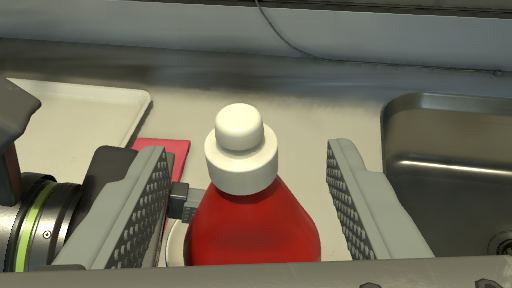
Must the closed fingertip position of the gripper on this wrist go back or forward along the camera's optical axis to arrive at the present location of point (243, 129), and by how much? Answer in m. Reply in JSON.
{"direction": "back", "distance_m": 0.024}

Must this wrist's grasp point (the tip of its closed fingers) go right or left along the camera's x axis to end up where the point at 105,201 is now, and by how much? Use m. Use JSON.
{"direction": "left", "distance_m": 0.044}

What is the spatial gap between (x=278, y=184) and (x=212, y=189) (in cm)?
3.0

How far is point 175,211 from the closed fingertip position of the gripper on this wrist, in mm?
96

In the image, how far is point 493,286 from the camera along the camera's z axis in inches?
2.66

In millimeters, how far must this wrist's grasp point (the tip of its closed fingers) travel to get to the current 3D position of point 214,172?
18

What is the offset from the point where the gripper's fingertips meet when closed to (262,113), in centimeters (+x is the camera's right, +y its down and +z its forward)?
(1.5, -6.1, 49.8)

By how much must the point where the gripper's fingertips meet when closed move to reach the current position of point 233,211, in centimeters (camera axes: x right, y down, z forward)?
(-0.6, 2.1, 0.1)

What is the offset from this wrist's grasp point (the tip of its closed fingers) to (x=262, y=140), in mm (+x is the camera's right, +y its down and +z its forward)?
(6, -9, -13)

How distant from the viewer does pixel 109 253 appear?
0.10m

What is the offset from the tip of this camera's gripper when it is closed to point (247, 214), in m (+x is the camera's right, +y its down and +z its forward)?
(0.000, 0.022, 0.001)

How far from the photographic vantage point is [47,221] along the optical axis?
18.4 centimetres

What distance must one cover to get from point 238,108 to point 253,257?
0.258 feet

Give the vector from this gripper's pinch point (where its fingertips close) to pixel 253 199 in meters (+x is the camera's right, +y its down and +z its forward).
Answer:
(0.003, 0.015, -0.002)

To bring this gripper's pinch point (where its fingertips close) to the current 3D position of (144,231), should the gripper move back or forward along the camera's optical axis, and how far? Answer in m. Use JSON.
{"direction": "back", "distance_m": 0.036}

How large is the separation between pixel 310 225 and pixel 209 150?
7.8cm

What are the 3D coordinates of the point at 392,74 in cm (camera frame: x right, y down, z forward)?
(25.7, -13.1, 71.8)

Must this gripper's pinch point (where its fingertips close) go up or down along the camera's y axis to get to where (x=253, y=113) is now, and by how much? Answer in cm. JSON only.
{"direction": "up", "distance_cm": 2.0}

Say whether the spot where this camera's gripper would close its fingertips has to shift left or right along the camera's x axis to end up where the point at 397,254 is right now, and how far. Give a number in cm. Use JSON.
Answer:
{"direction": "right", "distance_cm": 3.8}

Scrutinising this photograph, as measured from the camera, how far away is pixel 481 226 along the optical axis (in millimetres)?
679
